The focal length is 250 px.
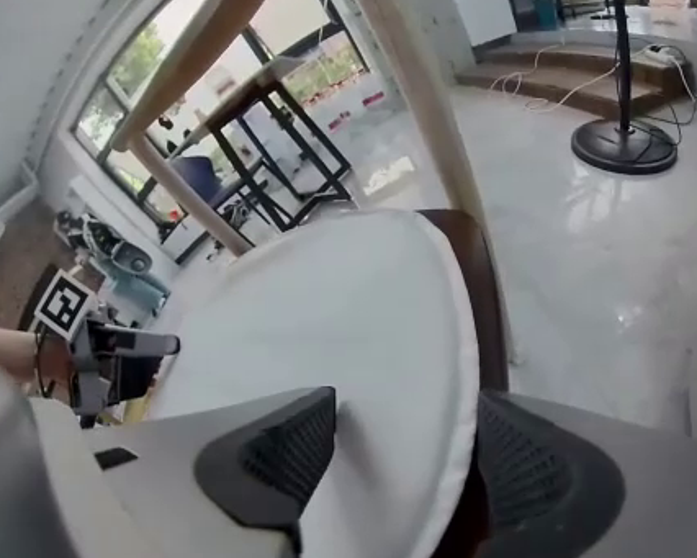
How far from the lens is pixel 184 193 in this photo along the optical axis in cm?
32.9

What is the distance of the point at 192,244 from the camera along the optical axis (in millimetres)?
3626

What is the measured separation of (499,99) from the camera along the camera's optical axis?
4.142 ft

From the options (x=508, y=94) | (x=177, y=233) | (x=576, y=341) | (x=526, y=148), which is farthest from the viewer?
(x=177, y=233)

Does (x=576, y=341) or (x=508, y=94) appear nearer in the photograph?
(x=576, y=341)

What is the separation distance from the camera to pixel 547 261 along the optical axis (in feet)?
1.73

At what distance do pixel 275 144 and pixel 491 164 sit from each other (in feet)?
8.10

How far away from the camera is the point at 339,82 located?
207.8cm

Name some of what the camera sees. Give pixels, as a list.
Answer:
- cushion (352, 339)

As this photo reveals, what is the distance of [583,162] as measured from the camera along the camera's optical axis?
1.973ft

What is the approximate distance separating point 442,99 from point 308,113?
2.56m

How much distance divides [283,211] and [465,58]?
2314mm

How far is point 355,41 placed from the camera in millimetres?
2189

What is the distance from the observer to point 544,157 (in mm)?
735

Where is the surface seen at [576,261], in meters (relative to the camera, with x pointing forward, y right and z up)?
(0.473, 0.585, 0.042)

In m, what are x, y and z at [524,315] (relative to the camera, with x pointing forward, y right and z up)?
(0.501, 0.419, -0.093)

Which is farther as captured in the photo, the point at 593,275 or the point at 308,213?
the point at 308,213

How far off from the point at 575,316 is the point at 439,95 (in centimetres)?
57.7
